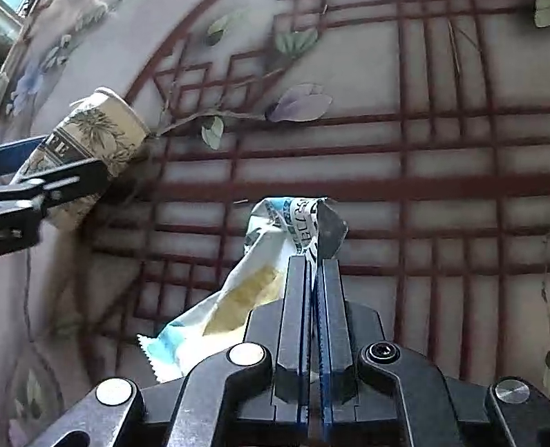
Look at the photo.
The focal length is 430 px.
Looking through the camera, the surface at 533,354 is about 143 millimetres away.
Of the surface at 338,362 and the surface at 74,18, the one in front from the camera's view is the surface at 338,362.
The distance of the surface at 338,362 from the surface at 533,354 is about 110 millimetres.
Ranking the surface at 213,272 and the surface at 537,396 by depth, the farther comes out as the surface at 213,272.
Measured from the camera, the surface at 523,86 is 171 millimetres away.
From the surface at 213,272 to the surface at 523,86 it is 179 millimetres.
